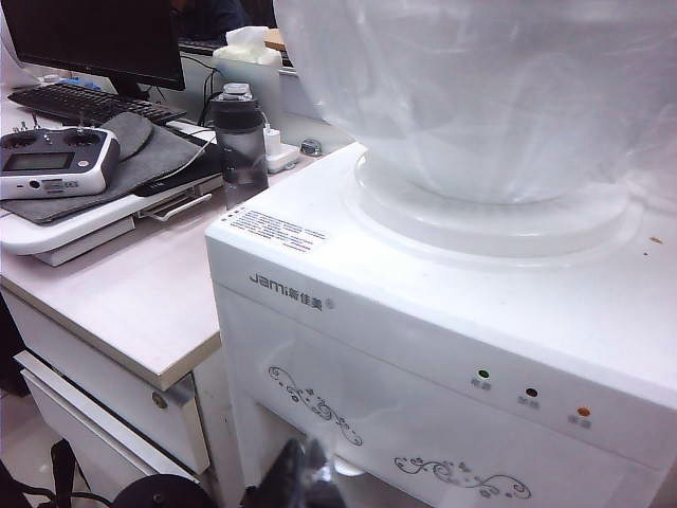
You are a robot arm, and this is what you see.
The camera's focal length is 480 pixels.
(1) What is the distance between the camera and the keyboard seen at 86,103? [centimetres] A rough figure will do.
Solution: It's about 102 cm away.
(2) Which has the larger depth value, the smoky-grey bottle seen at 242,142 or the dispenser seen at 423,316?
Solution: The smoky-grey bottle is further away.
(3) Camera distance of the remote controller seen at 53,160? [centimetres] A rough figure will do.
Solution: 69 cm or so.
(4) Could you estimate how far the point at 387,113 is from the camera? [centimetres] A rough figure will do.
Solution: Maybe 26 cm.
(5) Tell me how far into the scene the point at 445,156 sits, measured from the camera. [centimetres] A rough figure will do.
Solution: It's roughly 26 cm from the lens.
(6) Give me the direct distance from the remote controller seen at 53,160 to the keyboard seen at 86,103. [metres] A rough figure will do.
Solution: Approximately 0.39 m.
